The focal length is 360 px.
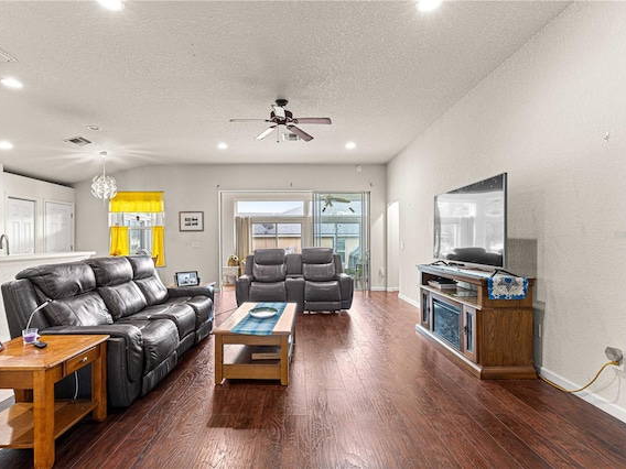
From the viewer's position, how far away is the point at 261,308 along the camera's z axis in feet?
11.4

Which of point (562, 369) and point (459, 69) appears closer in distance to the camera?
point (562, 369)

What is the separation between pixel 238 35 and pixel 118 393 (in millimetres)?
2727

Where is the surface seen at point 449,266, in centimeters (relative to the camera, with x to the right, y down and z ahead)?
(142, 34, 385)

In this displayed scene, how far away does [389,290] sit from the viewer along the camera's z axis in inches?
305

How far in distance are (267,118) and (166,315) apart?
9.47 ft

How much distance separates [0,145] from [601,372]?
296 inches

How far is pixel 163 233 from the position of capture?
7672 mm

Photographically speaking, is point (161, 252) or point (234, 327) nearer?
point (234, 327)

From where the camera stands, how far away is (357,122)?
5.05m

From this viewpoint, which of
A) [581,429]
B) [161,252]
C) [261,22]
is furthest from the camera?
[161,252]

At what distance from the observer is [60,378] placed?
1.74 meters

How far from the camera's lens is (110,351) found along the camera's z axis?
223cm

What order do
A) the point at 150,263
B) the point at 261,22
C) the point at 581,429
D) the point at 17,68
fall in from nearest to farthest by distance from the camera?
1. the point at 581,429
2. the point at 261,22
3. the point at 17,68
4. the point at 150,263

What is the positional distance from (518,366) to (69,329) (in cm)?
326

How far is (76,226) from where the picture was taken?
7.85 metres

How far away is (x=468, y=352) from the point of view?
3.07 meters

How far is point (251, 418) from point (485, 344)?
188 centimetres

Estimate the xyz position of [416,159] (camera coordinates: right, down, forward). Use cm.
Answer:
(165, -122, 593)

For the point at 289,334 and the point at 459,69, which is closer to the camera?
the point at 289,334

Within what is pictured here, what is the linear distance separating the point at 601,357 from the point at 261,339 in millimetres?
2260

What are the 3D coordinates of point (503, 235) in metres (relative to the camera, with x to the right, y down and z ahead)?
(1.49, 0.00, 2.92)

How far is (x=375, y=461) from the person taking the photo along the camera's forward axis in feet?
5.88
